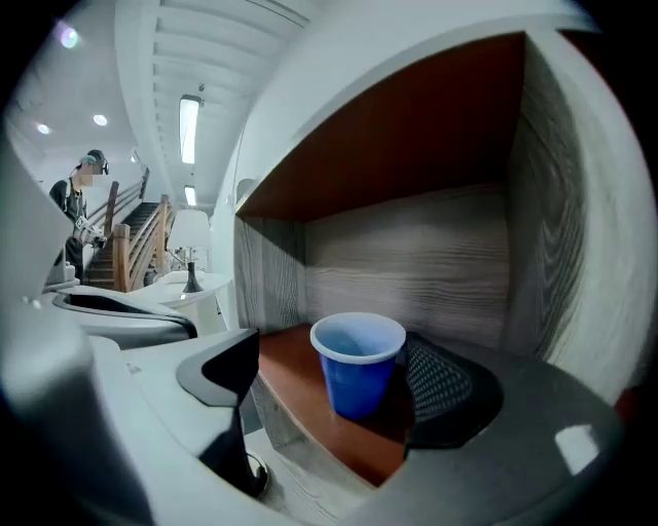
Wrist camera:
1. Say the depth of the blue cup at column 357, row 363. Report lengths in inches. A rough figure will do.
Somewhere near 3 in.
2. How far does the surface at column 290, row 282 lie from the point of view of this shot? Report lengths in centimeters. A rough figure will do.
Around 28 cm.
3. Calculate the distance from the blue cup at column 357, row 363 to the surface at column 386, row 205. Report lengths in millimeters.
It comes to 167 mm.
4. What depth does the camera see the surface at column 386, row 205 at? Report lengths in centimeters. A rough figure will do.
18 cm or so.
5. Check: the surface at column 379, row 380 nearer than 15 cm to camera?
Yes
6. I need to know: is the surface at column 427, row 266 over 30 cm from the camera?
No
